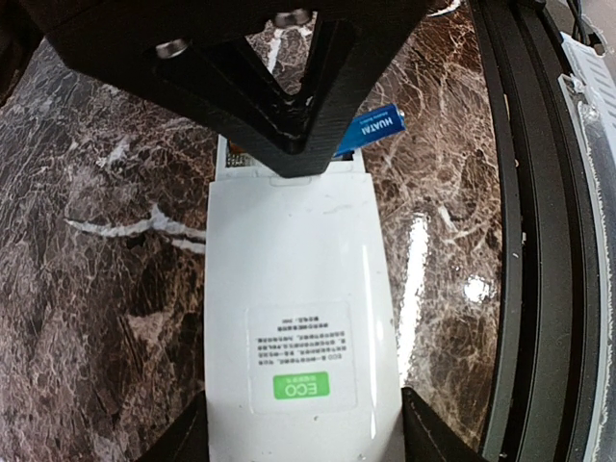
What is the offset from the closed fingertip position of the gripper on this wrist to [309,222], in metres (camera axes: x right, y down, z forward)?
(0.000, -0.057, 0.006)

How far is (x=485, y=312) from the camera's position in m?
0.106

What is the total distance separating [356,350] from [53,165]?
0.160 metres

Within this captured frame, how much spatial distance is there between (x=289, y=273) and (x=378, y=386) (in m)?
0.040

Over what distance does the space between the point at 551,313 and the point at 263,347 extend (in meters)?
0.113

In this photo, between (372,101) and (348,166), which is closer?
(348,166)

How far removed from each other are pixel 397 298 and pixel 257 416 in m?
0.060

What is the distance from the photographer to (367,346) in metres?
0.085

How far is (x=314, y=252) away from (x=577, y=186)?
0.140 m

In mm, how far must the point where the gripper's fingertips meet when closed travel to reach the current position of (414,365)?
38

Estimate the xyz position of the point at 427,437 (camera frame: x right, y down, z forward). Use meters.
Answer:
(0.033, 0.053, 0.069)

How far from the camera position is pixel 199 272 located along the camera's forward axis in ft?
0.368

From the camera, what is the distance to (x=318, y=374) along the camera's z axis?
0.082 meters

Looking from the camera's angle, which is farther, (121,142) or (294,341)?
(121,142)

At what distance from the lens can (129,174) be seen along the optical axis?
127mm

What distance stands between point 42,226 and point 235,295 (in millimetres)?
105

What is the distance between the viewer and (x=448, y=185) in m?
0.123

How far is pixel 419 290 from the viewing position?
0.109 metres

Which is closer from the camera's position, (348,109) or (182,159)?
(348,109)

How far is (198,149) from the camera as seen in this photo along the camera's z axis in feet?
0.427

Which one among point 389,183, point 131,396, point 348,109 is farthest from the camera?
point 389,183

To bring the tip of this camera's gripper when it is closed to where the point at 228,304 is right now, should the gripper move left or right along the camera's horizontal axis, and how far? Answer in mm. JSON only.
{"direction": "left", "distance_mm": 22}

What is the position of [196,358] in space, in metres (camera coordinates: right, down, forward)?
(-0.035, 0.042, 0.102)

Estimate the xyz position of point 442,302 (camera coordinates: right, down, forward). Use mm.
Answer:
(50, 25, 108)

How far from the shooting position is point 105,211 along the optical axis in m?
0.121

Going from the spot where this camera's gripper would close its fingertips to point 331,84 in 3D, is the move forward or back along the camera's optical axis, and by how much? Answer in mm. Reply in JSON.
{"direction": "back", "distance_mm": 29}

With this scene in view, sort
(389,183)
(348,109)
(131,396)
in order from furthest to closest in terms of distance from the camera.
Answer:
(389,183) > (131,396) > (348,109)
